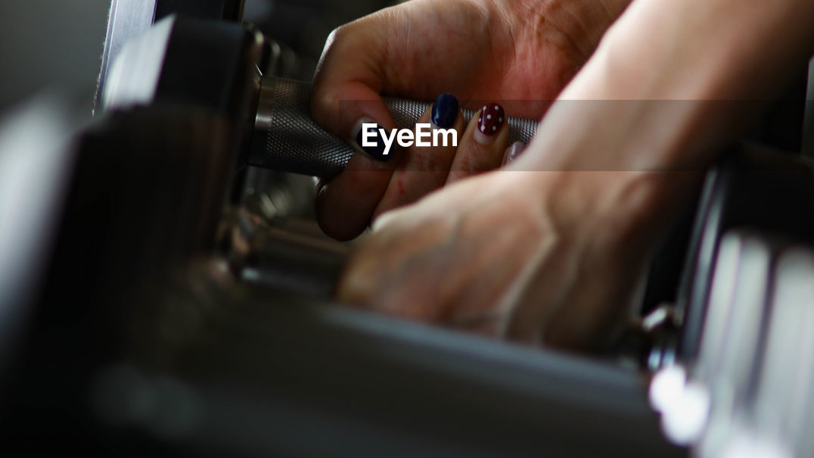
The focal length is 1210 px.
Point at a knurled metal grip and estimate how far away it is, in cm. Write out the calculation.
Location: (318, 144)
Edges: (253, 132), (538, 126)
Size in the image = sqrt((538 - 253)**2 + (132 - 126)**2) = 285 px
Physical size ~ 10.5 cm
Depth = focal length * physical size / size in the image = 1210 * 10.5 / 285 = 44.6 cm
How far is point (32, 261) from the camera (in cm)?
25.7
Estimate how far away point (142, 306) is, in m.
0.263
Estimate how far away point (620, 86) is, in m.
0.371
